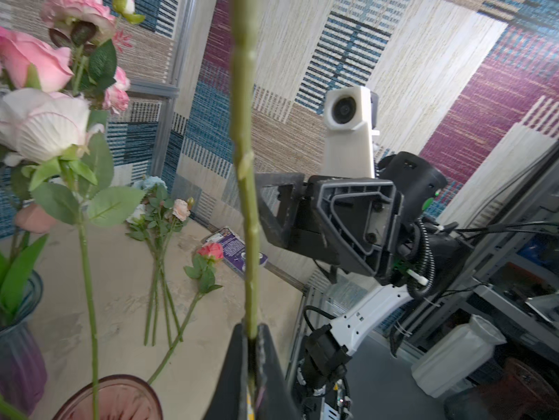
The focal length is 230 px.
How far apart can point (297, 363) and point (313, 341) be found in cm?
12.0

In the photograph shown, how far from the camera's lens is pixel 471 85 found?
0.579 metres

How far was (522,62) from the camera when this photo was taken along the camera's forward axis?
549 mm

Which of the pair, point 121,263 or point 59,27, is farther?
point 121,263

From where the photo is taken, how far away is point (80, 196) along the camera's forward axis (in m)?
0.197

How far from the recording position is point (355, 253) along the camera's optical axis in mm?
161

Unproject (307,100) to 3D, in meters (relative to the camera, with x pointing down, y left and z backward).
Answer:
(-0.293, -0.075, -0.675)

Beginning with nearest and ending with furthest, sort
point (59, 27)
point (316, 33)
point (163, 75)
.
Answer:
point (59, 27) < point (316, 33) < point (163, 75)

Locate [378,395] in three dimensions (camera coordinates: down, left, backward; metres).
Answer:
(0.435, -0.243, -0.633)

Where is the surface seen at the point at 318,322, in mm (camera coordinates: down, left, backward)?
(323, -115, -750)

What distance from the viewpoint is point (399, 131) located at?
0.641 meters

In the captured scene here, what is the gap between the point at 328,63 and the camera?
2.070 ft

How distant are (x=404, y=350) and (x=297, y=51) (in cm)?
91.2

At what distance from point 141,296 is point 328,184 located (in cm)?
58.0

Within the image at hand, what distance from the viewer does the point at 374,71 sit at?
0.611 metres

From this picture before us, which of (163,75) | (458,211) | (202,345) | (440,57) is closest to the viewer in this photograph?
(202,345)

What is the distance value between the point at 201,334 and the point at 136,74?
2.264ft

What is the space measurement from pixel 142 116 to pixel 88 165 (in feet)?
2.156

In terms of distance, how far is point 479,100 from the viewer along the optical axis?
585mm

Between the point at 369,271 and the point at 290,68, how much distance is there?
642 mm

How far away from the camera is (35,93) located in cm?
17.7

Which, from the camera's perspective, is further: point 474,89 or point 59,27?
point 474,89

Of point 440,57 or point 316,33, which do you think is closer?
point 440,57
